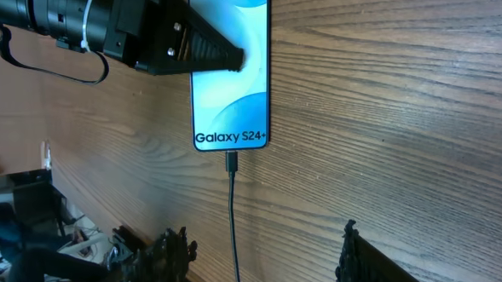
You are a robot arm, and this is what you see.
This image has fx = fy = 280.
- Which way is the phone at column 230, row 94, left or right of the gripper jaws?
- Left.
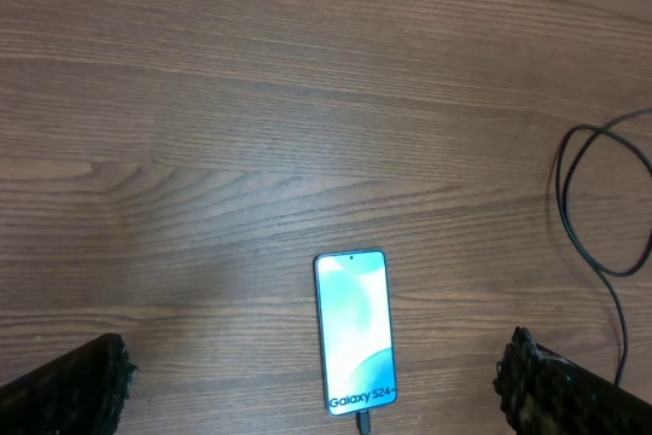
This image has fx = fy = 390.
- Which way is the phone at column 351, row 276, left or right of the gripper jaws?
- Right.
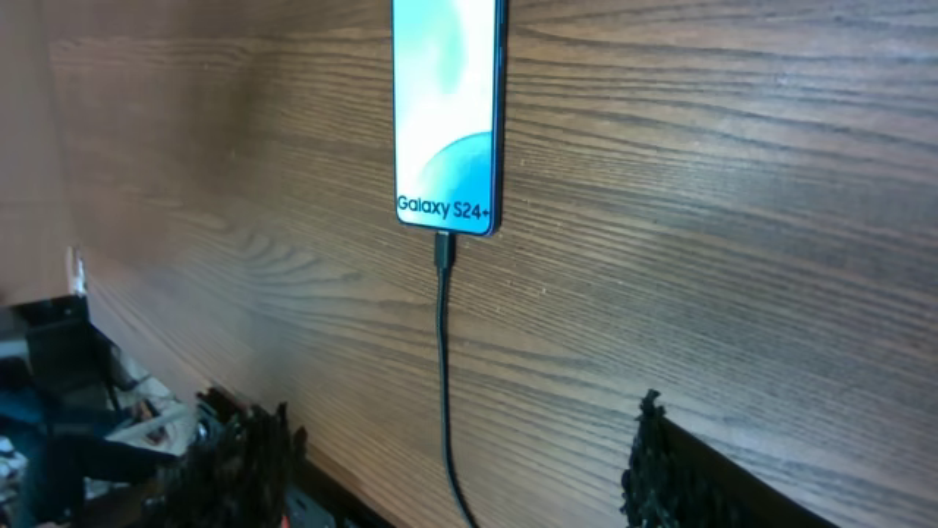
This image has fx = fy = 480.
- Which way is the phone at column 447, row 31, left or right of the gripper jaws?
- Left.
